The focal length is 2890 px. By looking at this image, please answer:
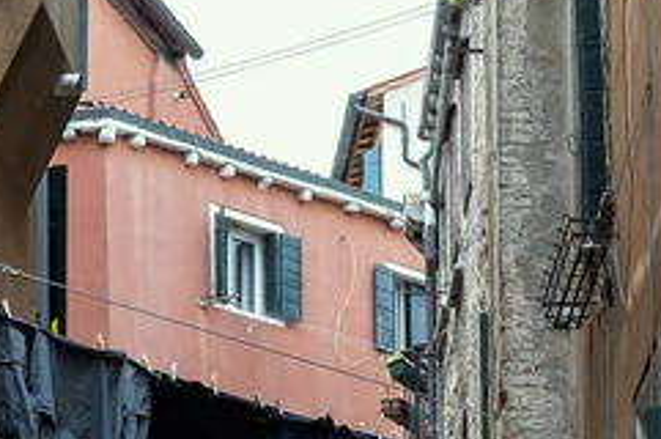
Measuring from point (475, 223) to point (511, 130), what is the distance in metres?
2.96

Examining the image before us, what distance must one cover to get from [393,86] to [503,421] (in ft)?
59.8

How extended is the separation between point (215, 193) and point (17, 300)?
665 inches

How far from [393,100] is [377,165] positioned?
1.02 metres

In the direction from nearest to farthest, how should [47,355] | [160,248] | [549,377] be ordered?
[47,355] → [549,377] → [160,248]

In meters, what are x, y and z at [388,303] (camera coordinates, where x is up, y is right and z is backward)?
(-1.01, 0.69, -34.83)

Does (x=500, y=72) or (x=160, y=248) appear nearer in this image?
(x=500, y=72)

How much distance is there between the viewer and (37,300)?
16754 millimetres

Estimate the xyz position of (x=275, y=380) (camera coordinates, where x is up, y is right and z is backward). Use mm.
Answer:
(-1817, -621, -32739)

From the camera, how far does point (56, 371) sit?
1169cm

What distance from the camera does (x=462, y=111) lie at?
26.8 m

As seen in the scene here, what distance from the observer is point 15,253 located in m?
15.5

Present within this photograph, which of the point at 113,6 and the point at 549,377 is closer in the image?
the point at 549,377

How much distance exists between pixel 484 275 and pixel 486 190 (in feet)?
2.77

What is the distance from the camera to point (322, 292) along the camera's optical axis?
33.9 meters

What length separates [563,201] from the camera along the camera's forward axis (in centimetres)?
2172

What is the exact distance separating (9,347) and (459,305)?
15.7 meters

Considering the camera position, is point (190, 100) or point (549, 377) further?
point (190, 100)

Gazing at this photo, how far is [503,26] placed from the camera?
22.0 metres

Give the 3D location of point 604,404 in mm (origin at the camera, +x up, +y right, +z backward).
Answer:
(-1178, 1746, -18401)

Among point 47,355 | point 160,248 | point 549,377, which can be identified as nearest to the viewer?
point 47,355

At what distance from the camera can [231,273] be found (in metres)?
32.8

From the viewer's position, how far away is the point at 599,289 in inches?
746
